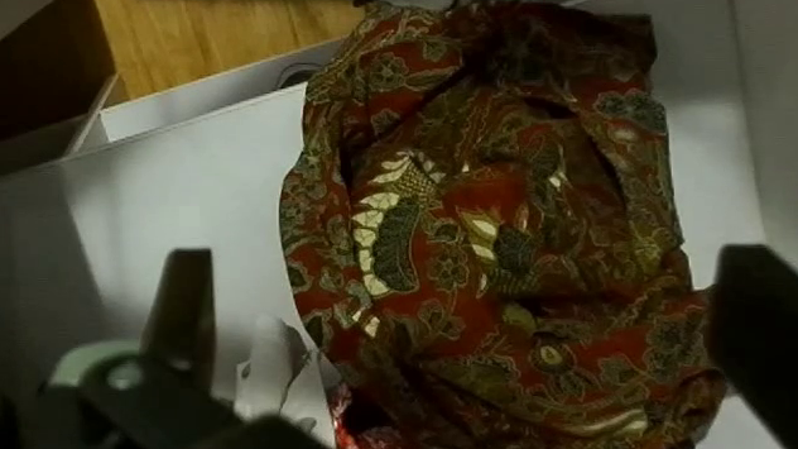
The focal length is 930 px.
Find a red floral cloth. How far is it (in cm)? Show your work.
Position in the image: (501, 310)
Edge pixels: (292, 286), (673, 207)
Size in pixels = √((673 − 292)² + (286 − 207)²) = 389 px
Actual size ≈ 33.3 cm
Depth = focal length × actual size ÷ size in pixels = 930 × 33.3 ÷ 389 = 79.6 cm
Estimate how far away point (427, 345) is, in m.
0.75
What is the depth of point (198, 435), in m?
0.10
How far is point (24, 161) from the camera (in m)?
0.94
